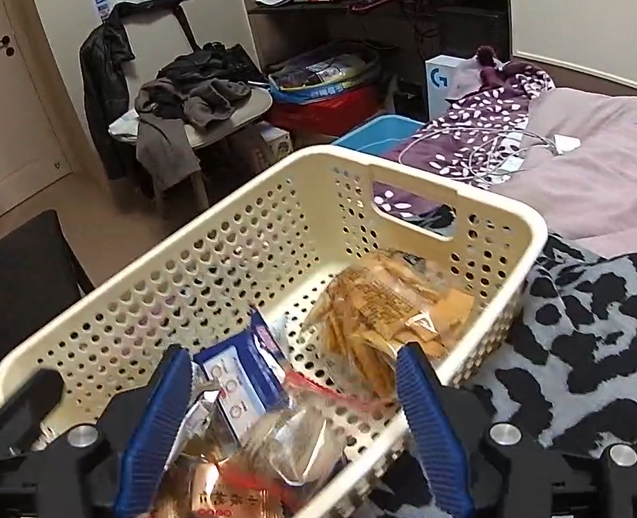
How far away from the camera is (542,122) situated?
840 millimetres

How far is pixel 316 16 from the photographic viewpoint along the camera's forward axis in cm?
220.4

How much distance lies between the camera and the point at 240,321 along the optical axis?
324 millimetres

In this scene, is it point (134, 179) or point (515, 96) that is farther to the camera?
point (134, 179)

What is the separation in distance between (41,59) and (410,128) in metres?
1.879

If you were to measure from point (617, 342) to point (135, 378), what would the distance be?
306mm

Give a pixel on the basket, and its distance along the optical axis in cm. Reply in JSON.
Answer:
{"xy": [130, 312], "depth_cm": 25.4}

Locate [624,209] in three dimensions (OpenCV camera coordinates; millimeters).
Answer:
(416, -62, 463)

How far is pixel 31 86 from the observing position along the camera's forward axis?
2.008 metres

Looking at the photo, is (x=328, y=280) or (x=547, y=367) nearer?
(x=547, y=367)

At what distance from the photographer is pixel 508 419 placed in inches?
6.95

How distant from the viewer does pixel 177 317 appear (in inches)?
10.92

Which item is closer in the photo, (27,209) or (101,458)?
(101,458)

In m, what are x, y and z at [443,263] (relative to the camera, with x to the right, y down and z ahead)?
(0.081, 0.004, 0.269)

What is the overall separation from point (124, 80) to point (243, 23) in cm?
85.7

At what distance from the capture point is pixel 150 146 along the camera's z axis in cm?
127.1

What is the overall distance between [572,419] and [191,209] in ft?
5.723

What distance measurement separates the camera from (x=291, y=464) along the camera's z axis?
182mm
